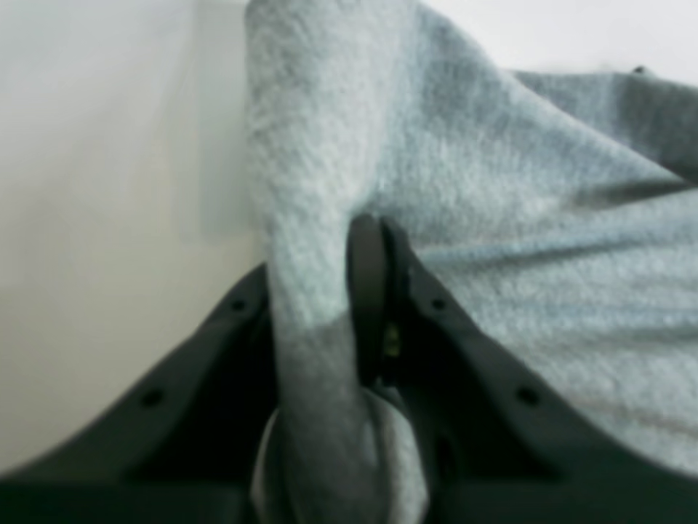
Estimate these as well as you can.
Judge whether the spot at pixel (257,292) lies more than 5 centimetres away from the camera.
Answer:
yes
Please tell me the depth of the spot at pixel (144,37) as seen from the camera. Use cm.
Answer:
Approximately 11.4 centimetres.
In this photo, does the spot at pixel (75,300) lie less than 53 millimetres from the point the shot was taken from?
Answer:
no
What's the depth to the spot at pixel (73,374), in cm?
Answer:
I'd estimate 10.7 centimetres.
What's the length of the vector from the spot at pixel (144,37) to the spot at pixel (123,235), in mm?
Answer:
58 millimetres
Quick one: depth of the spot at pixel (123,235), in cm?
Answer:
I'd say 11.0 centimetres.
